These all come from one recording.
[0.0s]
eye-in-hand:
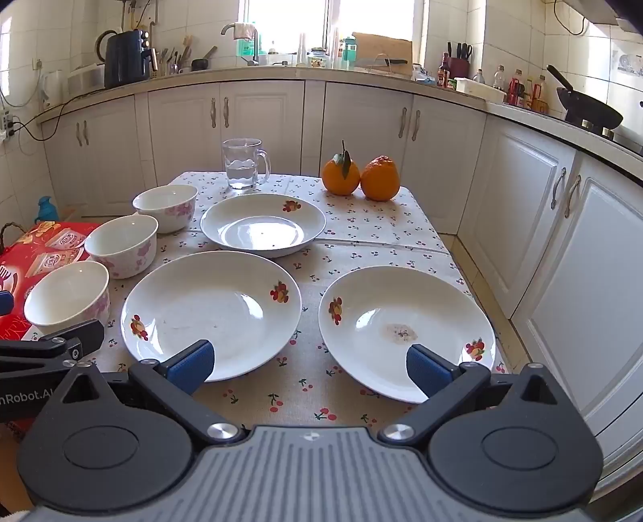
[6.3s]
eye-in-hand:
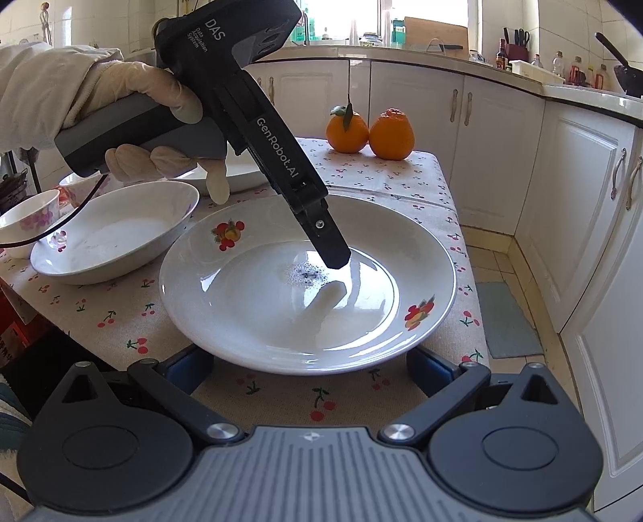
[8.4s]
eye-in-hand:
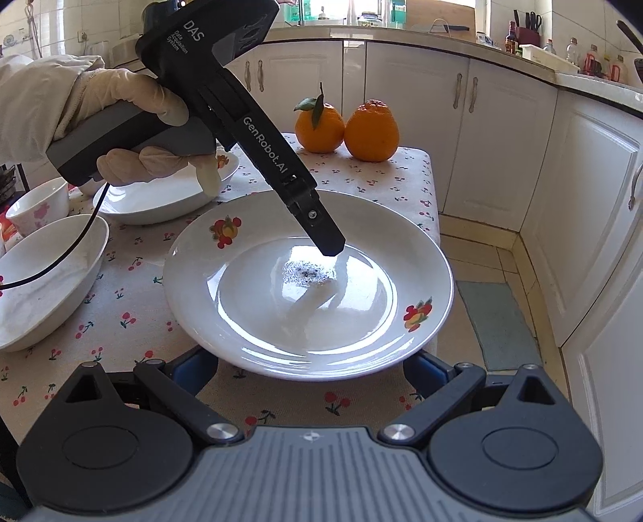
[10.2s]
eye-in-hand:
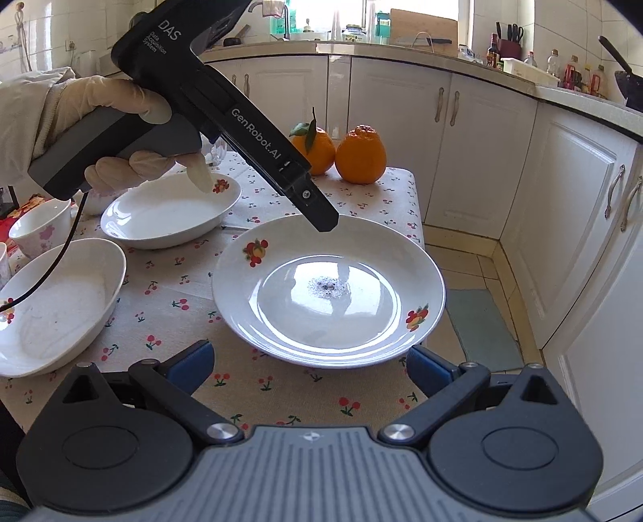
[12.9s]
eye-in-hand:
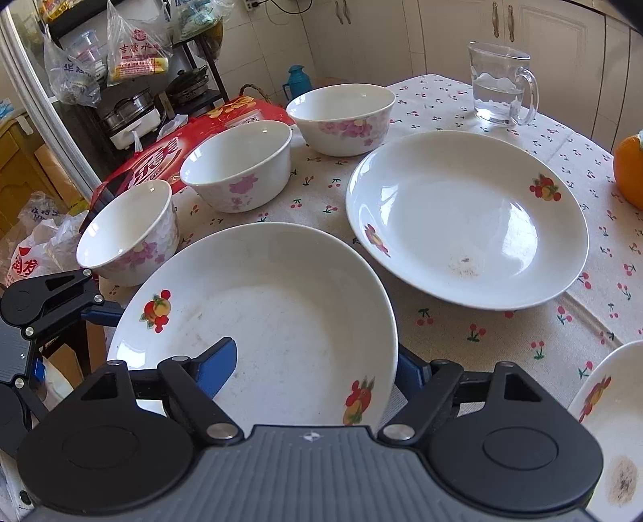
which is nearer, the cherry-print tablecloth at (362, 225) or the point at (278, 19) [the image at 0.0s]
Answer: cherry-print tablecloth at (362, 225)
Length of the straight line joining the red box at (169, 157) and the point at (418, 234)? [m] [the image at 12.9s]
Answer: 0.484
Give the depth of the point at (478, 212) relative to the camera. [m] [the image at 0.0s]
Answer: 1.236
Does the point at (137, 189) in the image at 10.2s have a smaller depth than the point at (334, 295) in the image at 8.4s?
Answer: nope
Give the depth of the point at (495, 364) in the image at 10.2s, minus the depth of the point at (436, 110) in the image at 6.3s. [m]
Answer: -0.195
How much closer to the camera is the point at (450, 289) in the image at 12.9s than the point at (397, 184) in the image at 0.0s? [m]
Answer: 0.402
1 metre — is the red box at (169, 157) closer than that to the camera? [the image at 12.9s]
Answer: yep
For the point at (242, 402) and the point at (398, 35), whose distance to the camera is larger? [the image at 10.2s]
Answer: point at (398, 35)
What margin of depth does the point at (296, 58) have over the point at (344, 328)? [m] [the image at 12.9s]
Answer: 1.316
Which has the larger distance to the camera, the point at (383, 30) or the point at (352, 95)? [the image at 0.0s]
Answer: point at (383, 30)
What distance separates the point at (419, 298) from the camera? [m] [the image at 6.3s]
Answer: 0.172
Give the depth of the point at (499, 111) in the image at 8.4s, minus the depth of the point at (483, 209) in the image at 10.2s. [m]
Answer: -0.302
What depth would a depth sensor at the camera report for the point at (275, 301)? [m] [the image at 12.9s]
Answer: 0.175
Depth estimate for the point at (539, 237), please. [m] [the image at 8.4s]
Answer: 0.892
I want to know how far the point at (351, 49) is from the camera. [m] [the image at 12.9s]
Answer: 1.237
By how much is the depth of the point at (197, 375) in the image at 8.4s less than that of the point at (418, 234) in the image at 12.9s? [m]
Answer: 0.102
